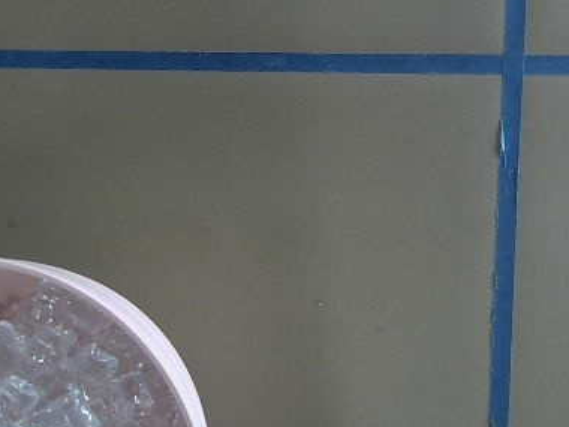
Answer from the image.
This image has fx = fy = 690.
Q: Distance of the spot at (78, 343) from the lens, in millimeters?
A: The spot at (78, 343) lies at roughly 340mm from the camera.
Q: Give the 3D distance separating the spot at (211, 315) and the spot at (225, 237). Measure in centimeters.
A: A straight line from the spot at (211, 315) to the spot at (225, 237) would be 4.3cm long.
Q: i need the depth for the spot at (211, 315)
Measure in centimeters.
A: The camera sees the spot at (211, 315) at a depth of 37.8cm.
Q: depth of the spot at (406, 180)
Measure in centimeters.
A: In camera coordinates, the spot at (406, 180) has a depth of 36.1cm.
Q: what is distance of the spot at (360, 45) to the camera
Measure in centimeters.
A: The camera sees the spot at (360, 45) at a depth of 35.7cm.
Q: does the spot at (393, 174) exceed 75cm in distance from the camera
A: no
